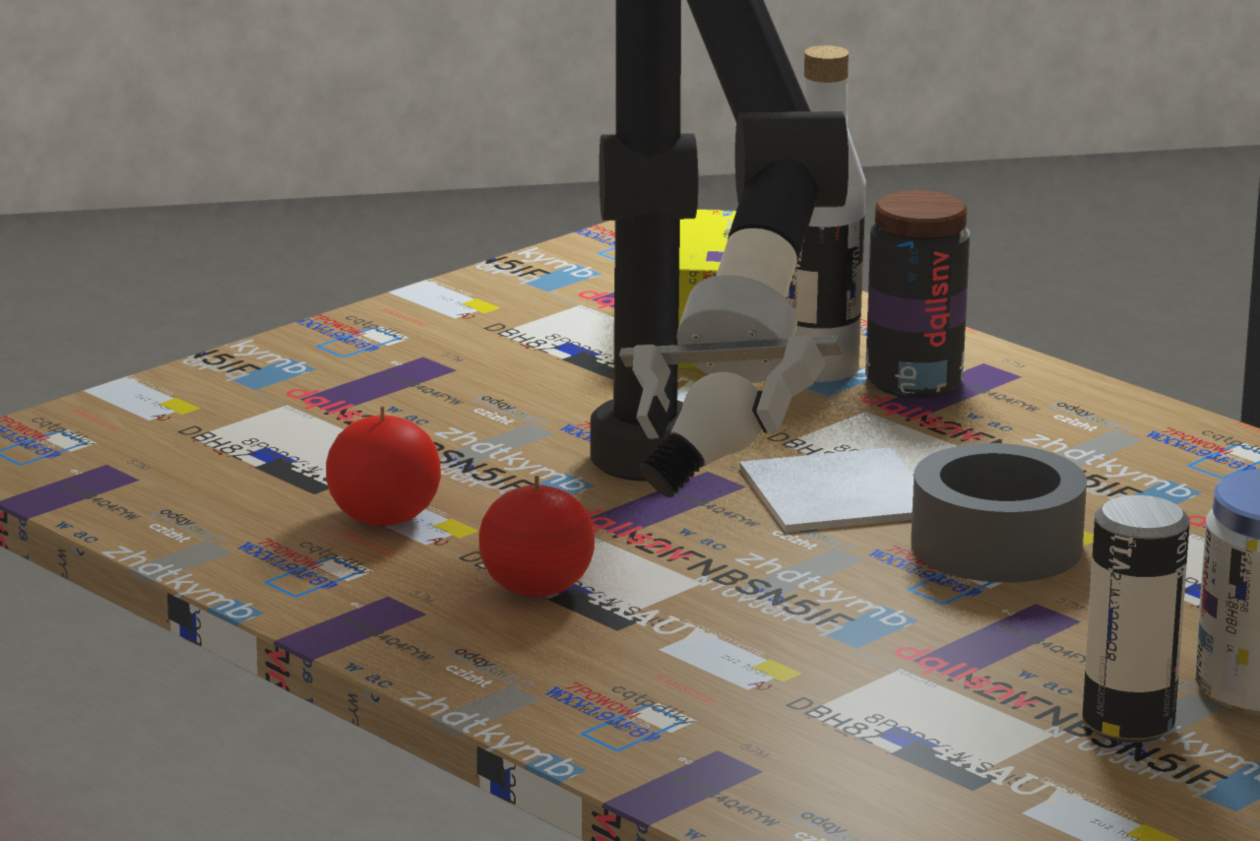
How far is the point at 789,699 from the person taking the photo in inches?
87.69

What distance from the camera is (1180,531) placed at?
213.6cm

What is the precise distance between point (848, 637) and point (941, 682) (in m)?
0.079

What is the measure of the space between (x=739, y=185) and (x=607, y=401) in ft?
1.195

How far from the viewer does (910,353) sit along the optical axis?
263.8 centimetres

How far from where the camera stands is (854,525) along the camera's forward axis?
2.456 m

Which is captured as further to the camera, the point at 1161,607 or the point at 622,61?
the point at 622,61

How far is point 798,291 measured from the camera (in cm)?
266.1

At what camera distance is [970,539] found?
2.372 meters

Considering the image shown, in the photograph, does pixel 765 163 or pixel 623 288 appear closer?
pixel 765 163

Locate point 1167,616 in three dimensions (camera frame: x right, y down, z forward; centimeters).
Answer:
(30.2, 11.0, 215.2)

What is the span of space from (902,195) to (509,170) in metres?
2.507

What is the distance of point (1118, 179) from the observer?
5184mm

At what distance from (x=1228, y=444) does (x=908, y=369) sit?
0.226m

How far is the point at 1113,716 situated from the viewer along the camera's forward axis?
2.174 metres

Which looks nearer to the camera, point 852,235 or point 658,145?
point 658,145

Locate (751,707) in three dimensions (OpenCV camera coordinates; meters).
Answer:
(0.070, 0.166, 2.217)

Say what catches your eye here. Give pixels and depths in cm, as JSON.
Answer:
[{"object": "bulb", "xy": [704, 430], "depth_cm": 208.0}, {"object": "can", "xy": [1135, 617], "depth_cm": 214.7}]
